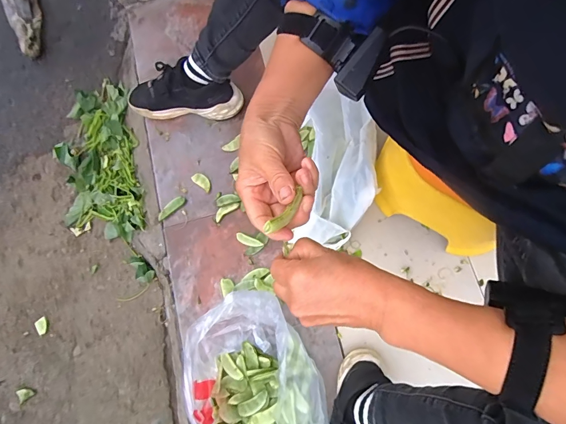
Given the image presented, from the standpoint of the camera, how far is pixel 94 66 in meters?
1.004

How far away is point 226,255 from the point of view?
73.1 centimetres

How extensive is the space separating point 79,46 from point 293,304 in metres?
1.100

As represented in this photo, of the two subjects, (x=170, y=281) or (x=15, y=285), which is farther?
(x=15, y=285)

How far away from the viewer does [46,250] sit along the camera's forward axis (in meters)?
0.866

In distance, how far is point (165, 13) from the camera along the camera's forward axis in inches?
35.75

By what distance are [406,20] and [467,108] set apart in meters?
0.133

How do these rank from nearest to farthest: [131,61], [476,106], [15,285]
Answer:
[476,106] < [15,285] < [131,61]

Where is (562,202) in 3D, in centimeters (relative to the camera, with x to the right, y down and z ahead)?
(24.9, -0.9, 31.8)

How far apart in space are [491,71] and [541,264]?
7.24 inches

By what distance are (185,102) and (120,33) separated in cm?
46.3

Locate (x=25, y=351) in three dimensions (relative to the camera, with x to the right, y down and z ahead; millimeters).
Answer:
(-570, 310, 797)

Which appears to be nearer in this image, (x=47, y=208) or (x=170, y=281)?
(x=170, y=281)

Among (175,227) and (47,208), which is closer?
(175,227)

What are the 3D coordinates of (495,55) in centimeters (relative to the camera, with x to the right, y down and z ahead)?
(17.8, -13.1, 29.9)

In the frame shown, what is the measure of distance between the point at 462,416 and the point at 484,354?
15.1cm

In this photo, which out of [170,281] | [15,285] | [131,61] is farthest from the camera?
[131,61]

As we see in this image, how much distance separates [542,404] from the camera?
229mm

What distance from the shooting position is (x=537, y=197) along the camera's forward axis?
1.072 feet

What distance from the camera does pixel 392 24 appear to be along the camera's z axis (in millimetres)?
400

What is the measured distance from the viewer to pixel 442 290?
0.662 meters

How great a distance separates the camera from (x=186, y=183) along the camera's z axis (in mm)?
781

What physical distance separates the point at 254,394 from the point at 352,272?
0.419m
